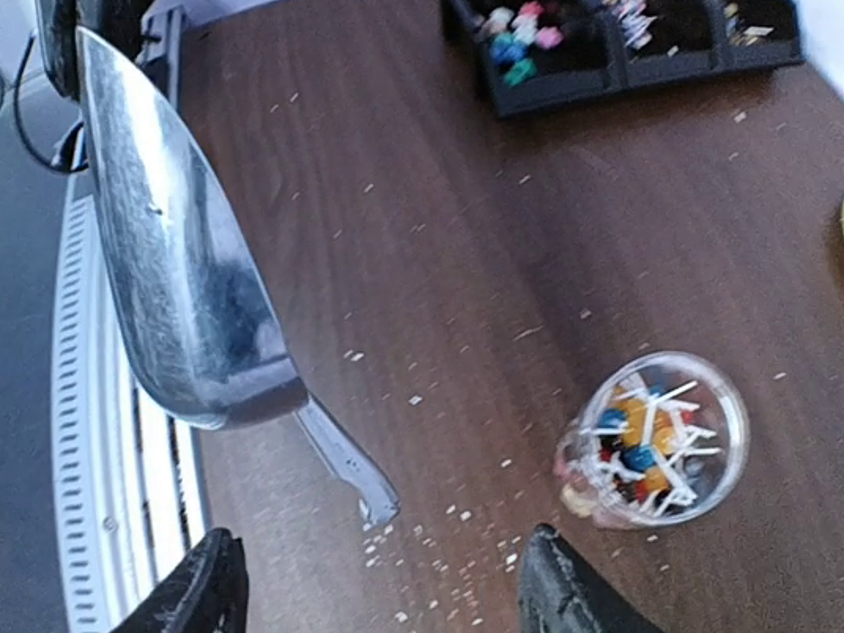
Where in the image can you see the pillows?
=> Not in frame.
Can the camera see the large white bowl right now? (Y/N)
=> N.
